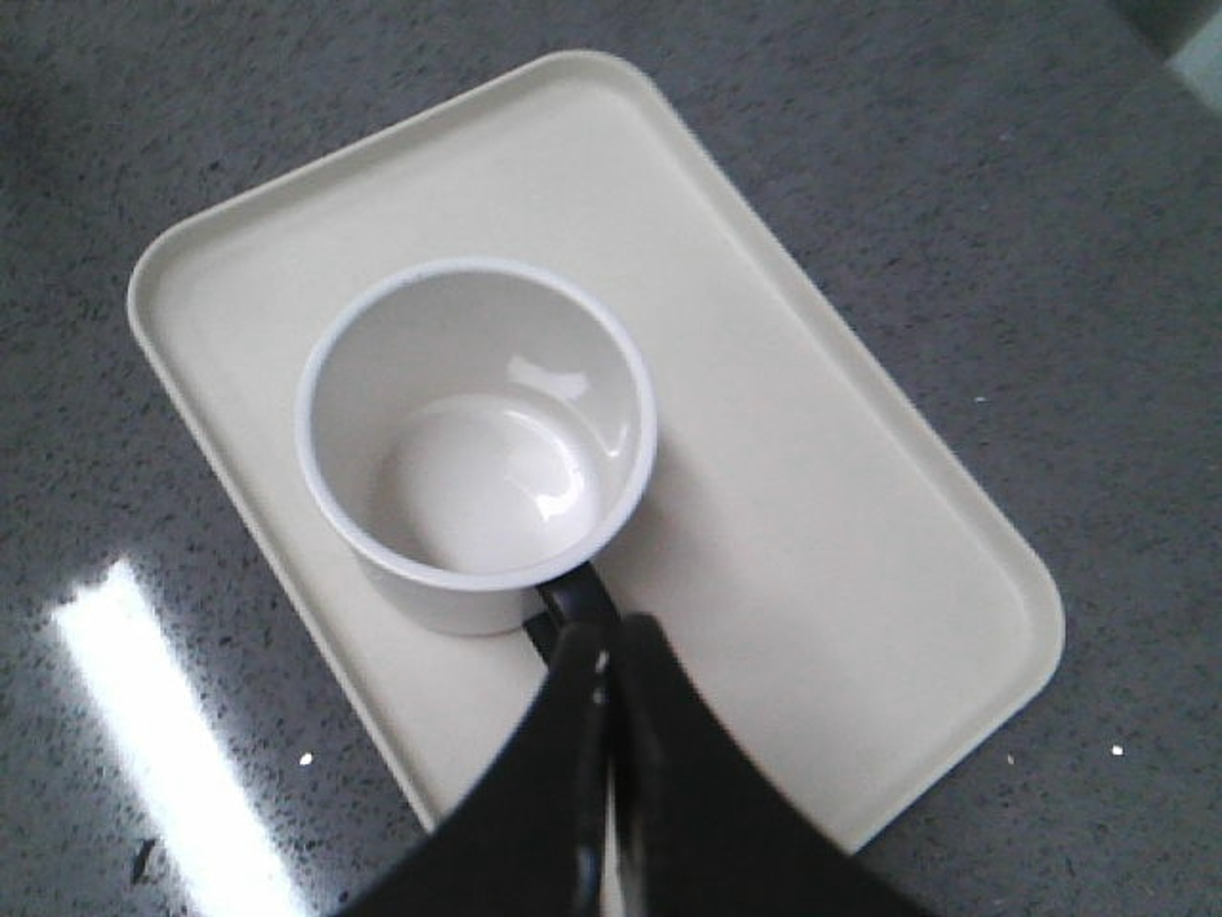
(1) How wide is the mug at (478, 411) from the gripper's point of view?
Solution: approx. 94 mm
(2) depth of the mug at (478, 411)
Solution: approx. 335 mm
